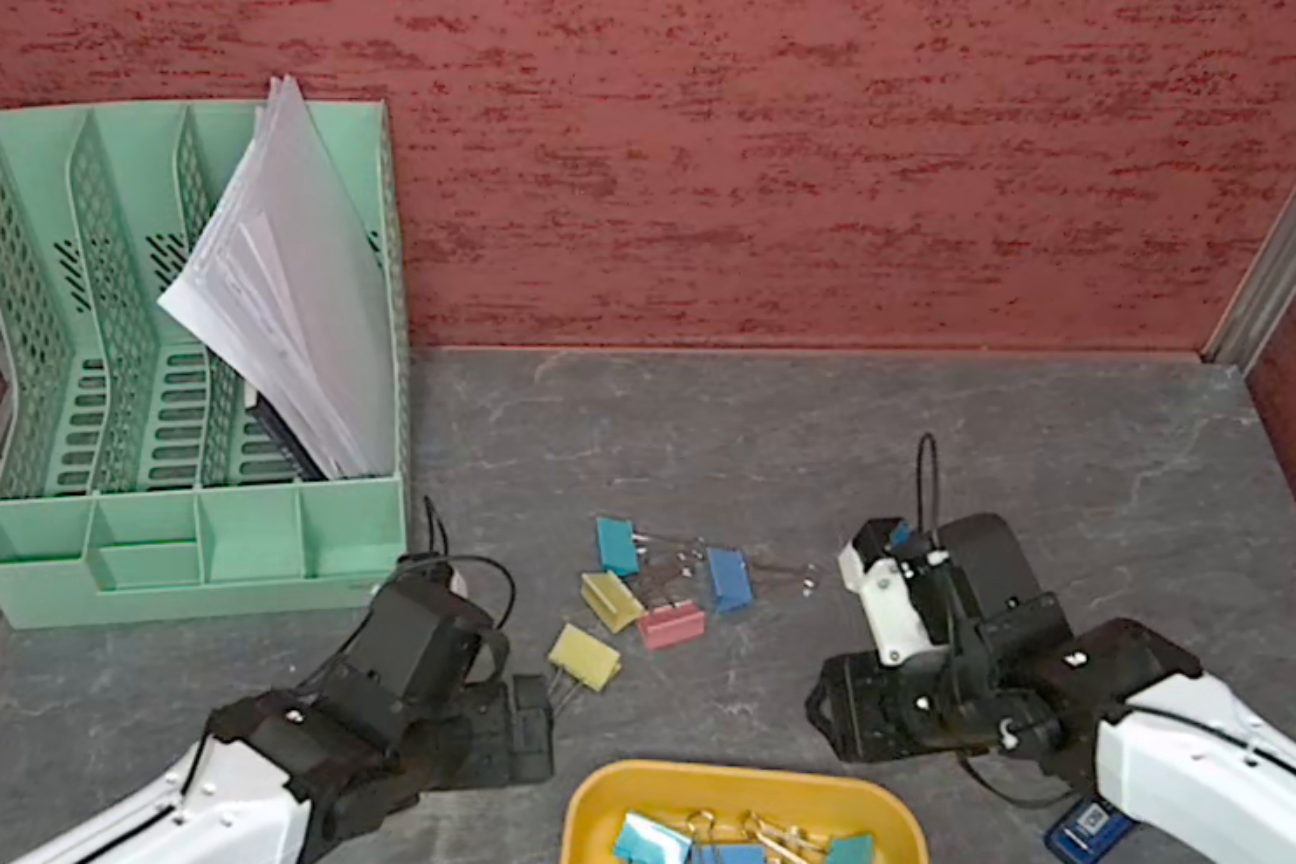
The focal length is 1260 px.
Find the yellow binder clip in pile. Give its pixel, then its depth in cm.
(605, 596), 104.0 cm
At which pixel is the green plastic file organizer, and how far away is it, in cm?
(194, 304), 89.8 cm
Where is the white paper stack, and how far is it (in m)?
(292, 285), 0.961 m
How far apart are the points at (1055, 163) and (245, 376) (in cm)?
71.2
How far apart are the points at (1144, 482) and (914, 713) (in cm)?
53.1
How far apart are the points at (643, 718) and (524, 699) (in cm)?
21.5
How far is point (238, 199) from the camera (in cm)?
93.3
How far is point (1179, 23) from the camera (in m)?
0.998
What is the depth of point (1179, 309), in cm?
122.6
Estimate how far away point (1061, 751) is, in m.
0.609
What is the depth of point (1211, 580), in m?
1.072
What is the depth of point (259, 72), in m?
1.025
